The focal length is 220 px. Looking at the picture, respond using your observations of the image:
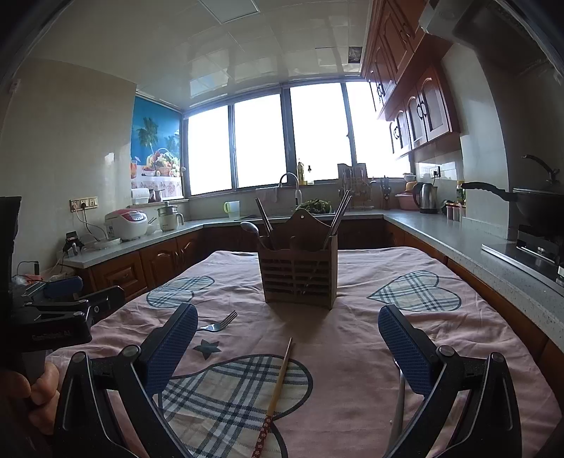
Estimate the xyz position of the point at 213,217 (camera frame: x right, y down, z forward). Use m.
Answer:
(-0.801, -0.262, 2.277)

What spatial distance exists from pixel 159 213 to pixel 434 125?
195.6 cm

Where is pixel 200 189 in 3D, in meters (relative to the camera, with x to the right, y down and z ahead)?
(-1.059, -0.651, 2.479)

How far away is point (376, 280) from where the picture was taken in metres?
0.486

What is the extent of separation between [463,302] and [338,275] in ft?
1.058

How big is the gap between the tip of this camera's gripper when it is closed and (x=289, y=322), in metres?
0.248

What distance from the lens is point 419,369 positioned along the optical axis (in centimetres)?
6.2

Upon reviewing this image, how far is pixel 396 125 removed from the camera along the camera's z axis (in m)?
1.483

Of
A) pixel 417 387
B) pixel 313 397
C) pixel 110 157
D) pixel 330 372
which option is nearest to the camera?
pixel 417 387

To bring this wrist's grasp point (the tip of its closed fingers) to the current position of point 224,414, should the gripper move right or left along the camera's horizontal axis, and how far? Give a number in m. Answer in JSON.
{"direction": "left", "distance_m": 0.068}

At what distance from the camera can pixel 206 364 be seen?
0.832 feet

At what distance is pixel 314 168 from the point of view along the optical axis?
2.156 meters

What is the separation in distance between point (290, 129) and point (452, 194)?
1713mm

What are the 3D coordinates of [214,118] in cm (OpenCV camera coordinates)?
(-88.7, -151.1, 225.8)

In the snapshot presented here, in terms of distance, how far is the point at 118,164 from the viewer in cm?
132.2

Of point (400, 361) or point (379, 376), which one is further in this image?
point (379, 376)

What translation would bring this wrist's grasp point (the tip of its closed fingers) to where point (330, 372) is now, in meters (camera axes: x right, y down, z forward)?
(0.053, 0.125, 0.100)

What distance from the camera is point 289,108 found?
2.069m

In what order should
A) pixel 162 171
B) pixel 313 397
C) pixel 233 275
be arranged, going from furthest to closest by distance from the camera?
pixel 162 171 > pixel 233 275 > pixel 313 397

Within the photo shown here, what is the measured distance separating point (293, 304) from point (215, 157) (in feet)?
7.882

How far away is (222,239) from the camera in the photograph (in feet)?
5.610

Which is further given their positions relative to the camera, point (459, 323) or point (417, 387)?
point (459, 323)

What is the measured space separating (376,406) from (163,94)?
9.108ft

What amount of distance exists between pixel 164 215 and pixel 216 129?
1.411 m

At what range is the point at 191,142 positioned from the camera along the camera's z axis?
2.378m

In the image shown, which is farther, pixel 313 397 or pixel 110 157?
pixel 110 157

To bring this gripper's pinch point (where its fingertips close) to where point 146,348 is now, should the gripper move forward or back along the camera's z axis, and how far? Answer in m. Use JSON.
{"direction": "back", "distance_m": 0.065}
